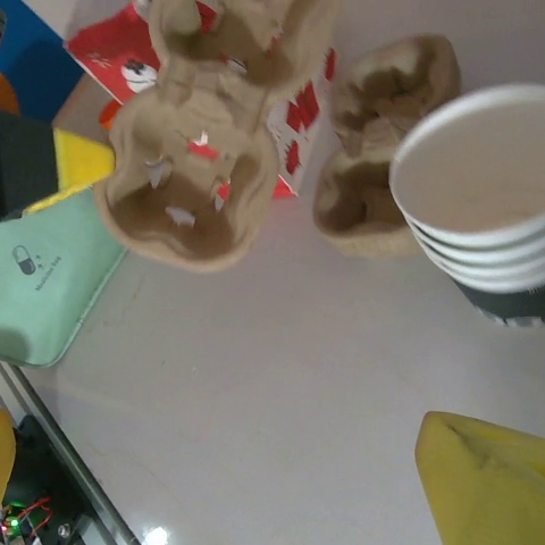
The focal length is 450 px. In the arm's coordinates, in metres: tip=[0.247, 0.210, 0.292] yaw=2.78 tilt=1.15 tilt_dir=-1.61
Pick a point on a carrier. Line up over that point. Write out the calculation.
Carrier: pixel (211, 149)
Where the gripper would land: (467, 522)
Error right in the image: about -0.061 m
Error up in the image: about 0.207 m
Image right, in the arm's axes = (cos(yaw), sin(yaw)) = (cos(2.78), sin(2.78)) = (-0.935, 0.354)
Image up, in the arm's axes = (-sin(yaw), cos(yaw)) = (-0.354, -0.935)
Move = error right * image right + error up * image up = -0.061 * (-0.935, 0.354) + 0.207 * (-0.354, -0.935) = (-0.016, -0.215) m
Target = tip + move = (0.247, 0.210) + (-0.016, -0.215) = (0.231, -0.005) m
Length of the move = sqrt((-0.016)^2 + (-0.215)^2) = 0.216 m
Lined up already (within 0.02 m)? 0.216 >= 0.02, so no
